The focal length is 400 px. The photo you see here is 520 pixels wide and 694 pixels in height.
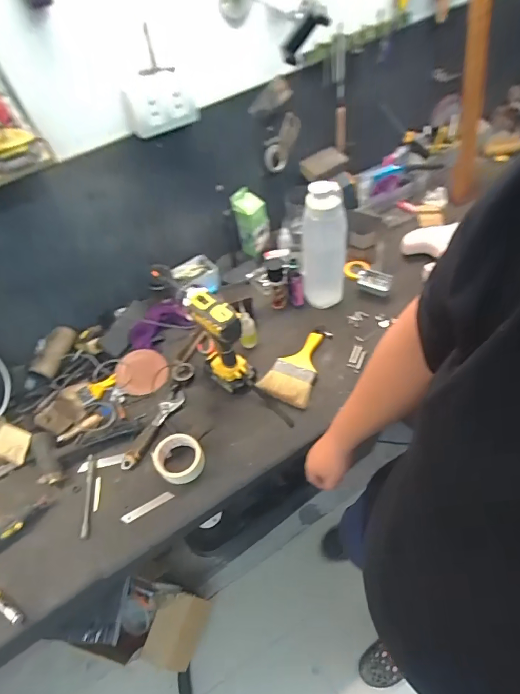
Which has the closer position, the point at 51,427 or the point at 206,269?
the point at 51,427

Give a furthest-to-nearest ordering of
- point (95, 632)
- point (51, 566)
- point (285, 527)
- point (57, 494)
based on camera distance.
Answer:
point (285, 527), point (95, 632), point (57, 494), point (51, 566)

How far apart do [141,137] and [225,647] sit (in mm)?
1375

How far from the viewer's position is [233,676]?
104.8 cm

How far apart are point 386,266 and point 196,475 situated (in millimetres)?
747

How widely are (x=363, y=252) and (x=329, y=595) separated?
3.674 ft

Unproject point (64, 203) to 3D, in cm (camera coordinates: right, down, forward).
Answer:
(-39.4, -26.3, 95.2)

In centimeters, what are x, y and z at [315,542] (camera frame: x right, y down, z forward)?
(21.0, 75.2, 136.0)

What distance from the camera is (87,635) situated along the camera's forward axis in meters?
0.964

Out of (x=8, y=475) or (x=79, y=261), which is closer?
(x=8, y=475)

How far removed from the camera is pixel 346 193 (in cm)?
117.1

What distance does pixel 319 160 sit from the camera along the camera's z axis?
1.176 meters

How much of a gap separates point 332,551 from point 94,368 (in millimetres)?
965

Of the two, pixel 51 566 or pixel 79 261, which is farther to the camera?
pixel 79 261

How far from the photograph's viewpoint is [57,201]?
3.085ft

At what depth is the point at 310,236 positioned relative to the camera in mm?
924

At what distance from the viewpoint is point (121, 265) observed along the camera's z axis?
1.116 meters

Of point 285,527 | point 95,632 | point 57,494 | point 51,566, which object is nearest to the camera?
point 51,566

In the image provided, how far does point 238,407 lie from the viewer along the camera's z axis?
2.860 ft

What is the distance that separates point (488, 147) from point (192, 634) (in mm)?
1787

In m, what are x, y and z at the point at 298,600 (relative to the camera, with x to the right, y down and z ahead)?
(0.135, 0.908, 1.225)

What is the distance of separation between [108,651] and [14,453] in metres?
0.615

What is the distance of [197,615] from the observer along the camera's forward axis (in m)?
1.075
